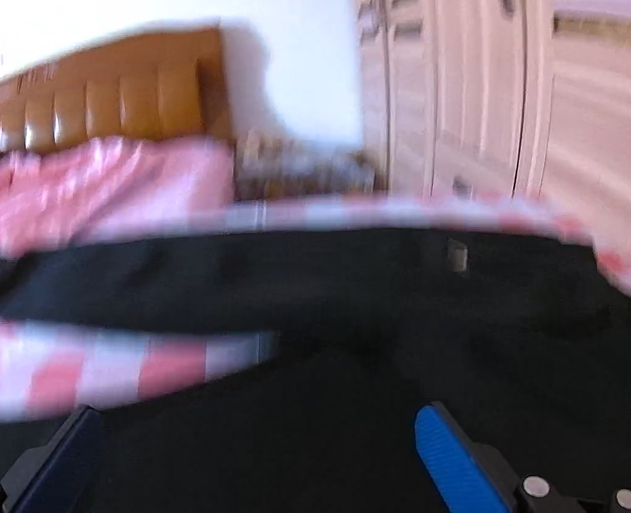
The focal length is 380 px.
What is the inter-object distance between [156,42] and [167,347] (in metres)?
1.616

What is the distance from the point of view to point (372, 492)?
7.64 inches

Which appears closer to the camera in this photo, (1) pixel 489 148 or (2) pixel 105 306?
(2) pixel 105 306

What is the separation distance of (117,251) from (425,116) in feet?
3.424

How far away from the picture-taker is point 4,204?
0.913m

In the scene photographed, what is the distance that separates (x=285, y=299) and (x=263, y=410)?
0.105 metres

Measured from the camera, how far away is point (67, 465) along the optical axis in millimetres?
71

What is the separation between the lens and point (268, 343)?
0.997ft

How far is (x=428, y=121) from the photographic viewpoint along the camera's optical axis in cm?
115.2

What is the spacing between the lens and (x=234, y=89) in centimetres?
166.3

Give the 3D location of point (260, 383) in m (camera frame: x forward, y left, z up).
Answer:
(0.269, 0.040, -0.094)

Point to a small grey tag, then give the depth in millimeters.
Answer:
[457, 255], 413 millimeters

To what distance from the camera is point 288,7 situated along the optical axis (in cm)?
150.6

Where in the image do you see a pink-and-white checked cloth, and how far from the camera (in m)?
[115, 371], 0.284 m

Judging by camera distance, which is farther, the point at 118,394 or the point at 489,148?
the point at 489,148

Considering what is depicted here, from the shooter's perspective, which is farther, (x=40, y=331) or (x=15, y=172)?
(x=15, y=172)

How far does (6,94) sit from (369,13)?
5.884 feet

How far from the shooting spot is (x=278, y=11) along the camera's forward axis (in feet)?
4.951

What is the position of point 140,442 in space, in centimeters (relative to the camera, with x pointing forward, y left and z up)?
(21.9, 11.8, -12.7)
